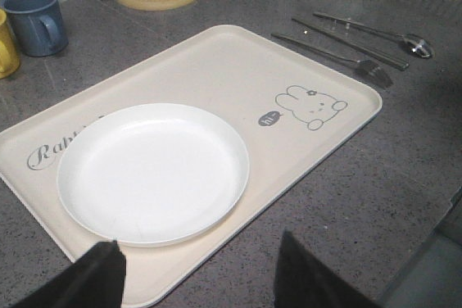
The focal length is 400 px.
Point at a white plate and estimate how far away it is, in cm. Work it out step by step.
Position in the image: (153, 174)
Edges: (57, 174), (247, 174)
Apparent size = 247 - 57 = 190 px
Physical size ≈ 18.0 cm
Distance = focal length * physical size / apparent size = 400 * 18.0 / 190 = 37.9 cm
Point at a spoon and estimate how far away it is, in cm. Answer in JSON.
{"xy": [417, 45], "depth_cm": 54.7}
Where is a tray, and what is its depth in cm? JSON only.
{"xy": [293, 108], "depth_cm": 47.0}
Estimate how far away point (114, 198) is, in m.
0.382
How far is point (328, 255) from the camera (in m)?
0.340
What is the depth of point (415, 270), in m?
0.345
